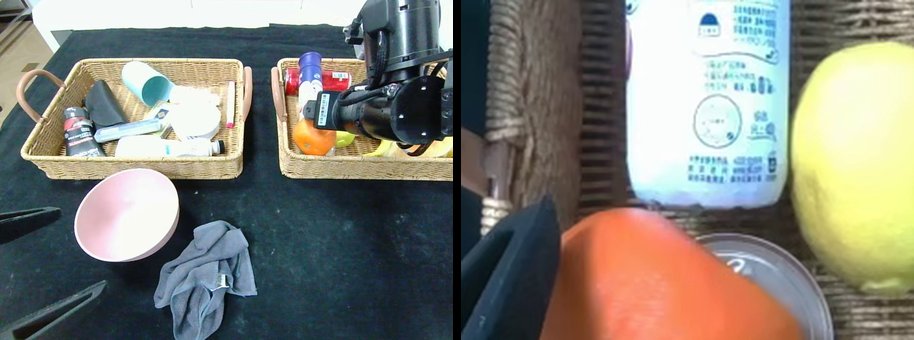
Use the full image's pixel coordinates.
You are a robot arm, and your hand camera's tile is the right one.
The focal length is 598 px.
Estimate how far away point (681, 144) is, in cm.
16.6
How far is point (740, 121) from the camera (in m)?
0.167
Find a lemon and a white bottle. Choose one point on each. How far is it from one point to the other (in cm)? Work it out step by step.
Lemon: pixel (885, 166), depth ≈ 17.3 cm
White bottle: pixel (707, 55), depth ≈ 16.2 cm
Offset across the image ≈ 5.9 cm
Depth offset = 17.3 − 16.2 = 1.1 cm
Straight-line distance = √(offset across the image² + depth offset²) = √(5.9² + 1.1²) = 6.0 cm
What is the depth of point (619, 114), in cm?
23.8
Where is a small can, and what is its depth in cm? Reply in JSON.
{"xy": [784, 276], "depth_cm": 18.5}
